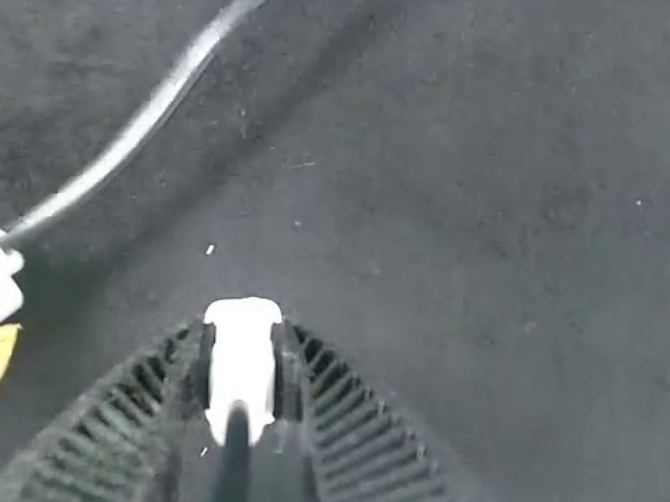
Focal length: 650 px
Looking through the camera, the small white plastic two-prong plug @ column 243, row 371 is about 12.1 centimetres away.
The spot at pixel column 285, row 335 and the small white plastic two-prong plug @ column 243, row 371 sit about 1.1 centimetres from each other.
Of the two, the spot at pixel column 608, row 228 and the spot at pixel column 285, row 335, the farther is the spot at pixel column 608, row 228.
Depth comparison of the spot at pixel column 407, row 423 and the spot at pixel column 399, row 5: the farther is the spot at pixel column 399, row 5.
From the lens, the spot at pixel column 536, row 194 is about 18.4 centimetres away.
Between the spot at pixel column 407, row 423 and the spot at pixel column 536, row 194, the distance is 10.5 centimetres.
